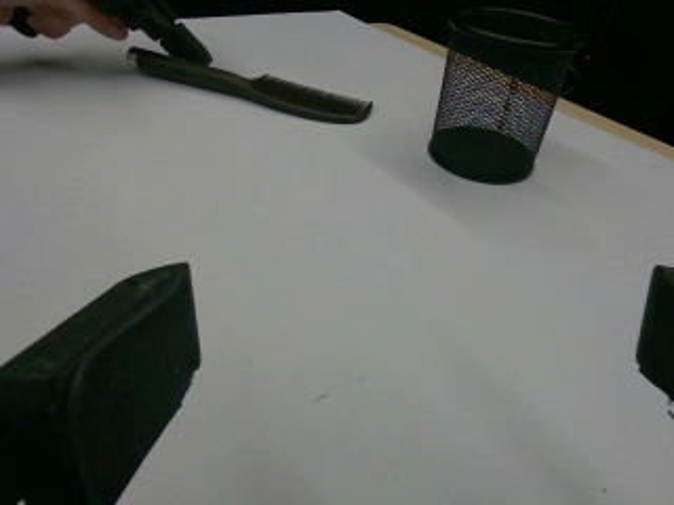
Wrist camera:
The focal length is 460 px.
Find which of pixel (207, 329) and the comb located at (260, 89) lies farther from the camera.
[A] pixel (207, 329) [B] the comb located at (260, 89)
[B] the comb located at (260, 89)

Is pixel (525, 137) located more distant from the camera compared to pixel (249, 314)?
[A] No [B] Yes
[B] Yes

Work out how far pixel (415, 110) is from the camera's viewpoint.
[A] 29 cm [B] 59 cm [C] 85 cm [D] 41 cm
[D] 41 cm

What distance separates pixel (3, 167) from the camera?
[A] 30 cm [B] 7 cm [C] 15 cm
[A] 30 cm

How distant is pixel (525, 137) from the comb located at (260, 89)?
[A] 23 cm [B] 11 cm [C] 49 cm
[A] 23 cm

